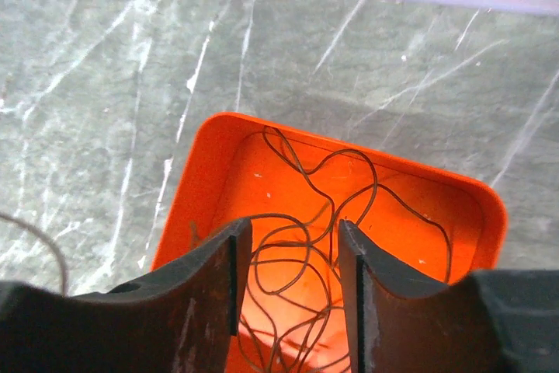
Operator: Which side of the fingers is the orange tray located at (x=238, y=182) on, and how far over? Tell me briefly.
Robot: Something like 0.048 m to the left.
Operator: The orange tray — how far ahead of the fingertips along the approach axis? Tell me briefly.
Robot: Approx. 0.087 m.
